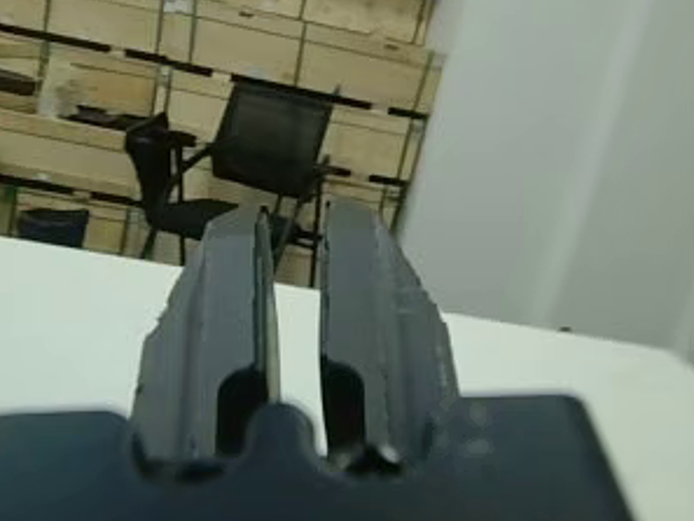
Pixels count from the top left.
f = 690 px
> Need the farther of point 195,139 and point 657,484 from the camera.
Point 195,139.
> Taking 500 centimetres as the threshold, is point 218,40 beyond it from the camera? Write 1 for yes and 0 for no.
0
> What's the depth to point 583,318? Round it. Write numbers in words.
Two hundred seventy-four centimetres.
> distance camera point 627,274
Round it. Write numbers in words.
Two hundred seventy-one centimetres.
